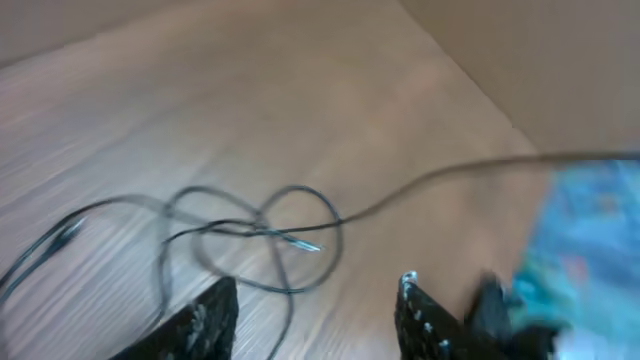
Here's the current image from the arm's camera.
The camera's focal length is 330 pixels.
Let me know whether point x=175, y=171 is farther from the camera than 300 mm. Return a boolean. true
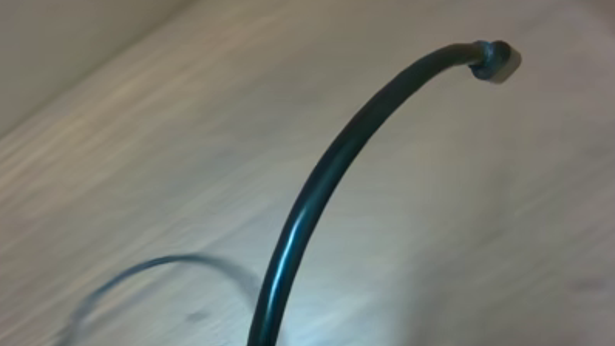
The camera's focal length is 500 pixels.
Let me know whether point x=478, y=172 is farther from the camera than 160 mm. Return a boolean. true
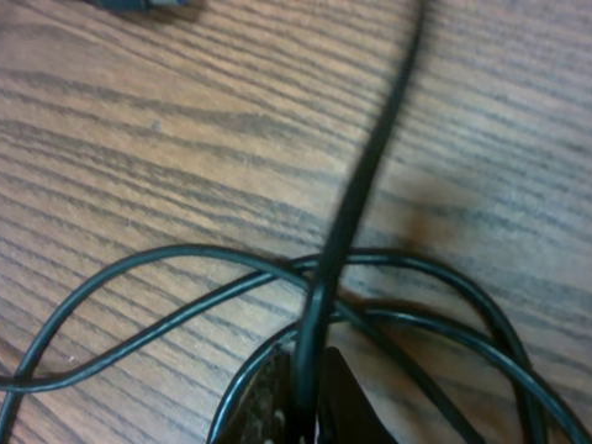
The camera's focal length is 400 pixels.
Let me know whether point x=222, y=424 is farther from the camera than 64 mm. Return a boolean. true
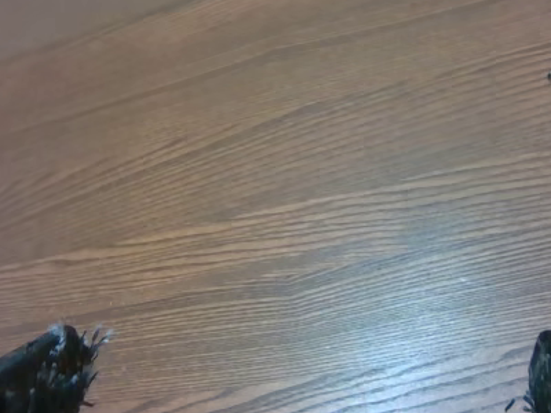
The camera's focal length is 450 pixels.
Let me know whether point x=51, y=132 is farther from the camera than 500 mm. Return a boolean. true
